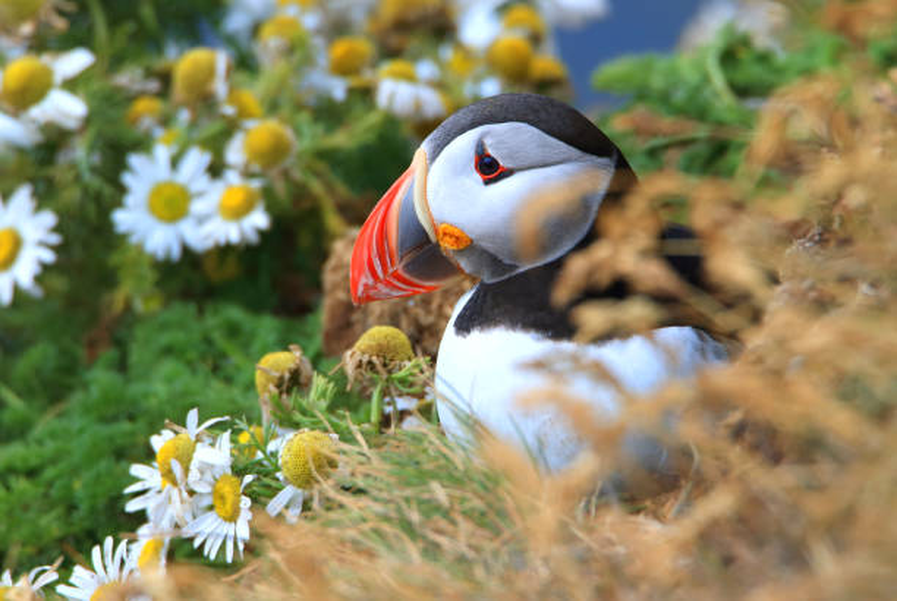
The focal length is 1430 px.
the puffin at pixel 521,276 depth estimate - 41.1 centimeters
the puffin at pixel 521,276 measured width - 11.3 centimeters
